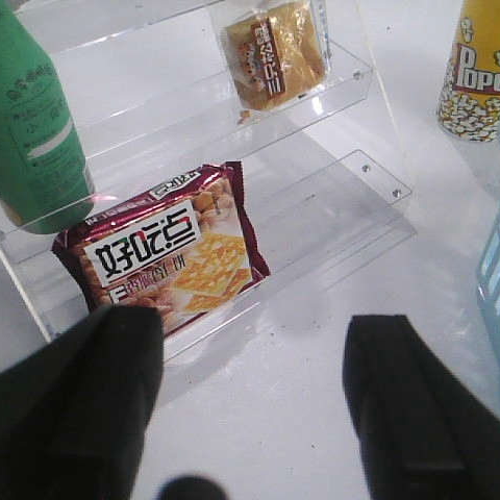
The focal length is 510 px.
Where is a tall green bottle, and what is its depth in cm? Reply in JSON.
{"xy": [0, 88], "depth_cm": 28.5}
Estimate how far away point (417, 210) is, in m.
0.526
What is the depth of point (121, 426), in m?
0.079
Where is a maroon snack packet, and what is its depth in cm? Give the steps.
Location: (173, 250)
Endpoints: (84, 296), (248, 219)
Size in the image = sqrt((248 - 84)^2 + (296 - 219)^2) = 181 px
Actual size ≈ 13.5 cm
Depth = focal length * actual size / size in the image = 510 * 13.5 / 181 = 38.0 cm
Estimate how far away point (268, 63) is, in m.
0.419
